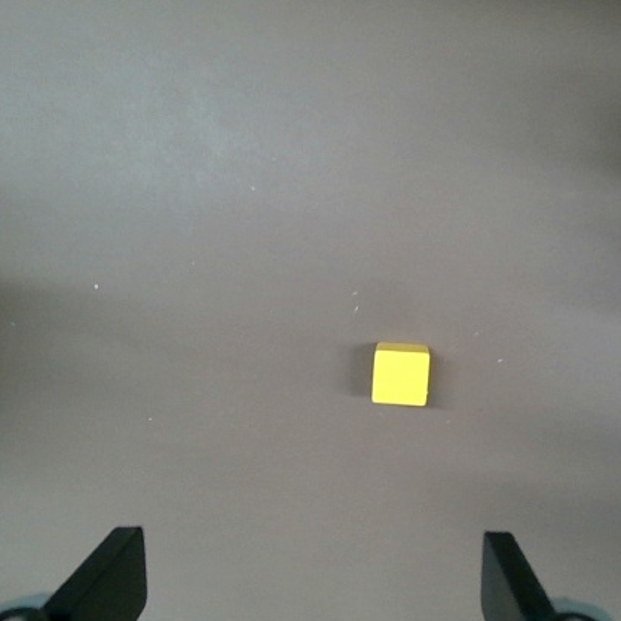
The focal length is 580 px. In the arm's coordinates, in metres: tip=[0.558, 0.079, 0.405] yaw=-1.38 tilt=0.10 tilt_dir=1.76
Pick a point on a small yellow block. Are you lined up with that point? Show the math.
Small yellow block: pixel (401, 364)
Going straight down, the gripper lands at: (381, 355)
Gap right in the image ≈ 0.019 m
Gap up in the image ≈ -0.009 m
Image right, in the arm's axes = (cos(yaw), sin(yaw)) = (cos(-1.38), sin(-1.38)) = (0.190, -0.982)
Image up, in the arm's axes = (-sin(yaw), cos(yaw)) = (0.982, 0.190)
Move = gap right × image right + gap up × image up = 0.019 × (0.190, -0.982) + (-0.009) × (0.982, 0.190) = (-0.005, -0.020) m
New position = tip + move = (0.558, 0.079) + (-0.005, -0.020) = (0.553, 0.059) m
Length of the move = √((-0.005)² + (-0.020)²) = 0.021 m
Lined up (within 0.02 m)? 0.021 ≥ 0.02, so no
